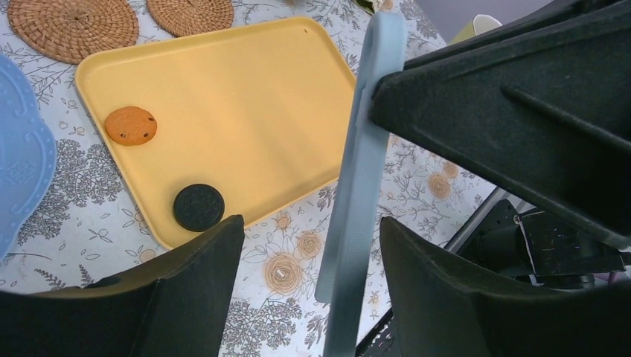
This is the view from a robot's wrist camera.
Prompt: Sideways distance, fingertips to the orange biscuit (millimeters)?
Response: 177 millimetres left.

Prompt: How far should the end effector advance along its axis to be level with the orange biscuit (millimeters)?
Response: 158 millimetres.

